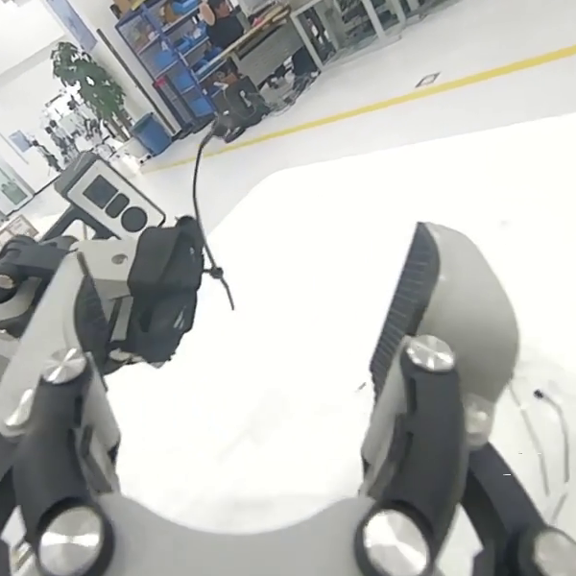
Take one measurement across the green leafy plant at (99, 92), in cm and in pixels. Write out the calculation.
True size ≈ 137.4 cm
Opposite edges: (55, 49), (131, 122)
Apparent size = √((131 − 55)² + (122 − 49)²) = 105 px
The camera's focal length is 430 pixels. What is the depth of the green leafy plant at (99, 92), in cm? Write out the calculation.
Distance = focal length × true size / apparent size = 430 × 137.4 / 105 = 562.7 cm
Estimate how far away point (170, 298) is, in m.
0.162
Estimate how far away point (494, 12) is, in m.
2.795
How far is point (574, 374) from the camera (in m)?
0.267
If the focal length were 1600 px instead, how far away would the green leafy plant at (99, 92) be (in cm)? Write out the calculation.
Distance = focal length × true size / apparent size = 1600 × 137.4 / 105 = 2093.7 cm
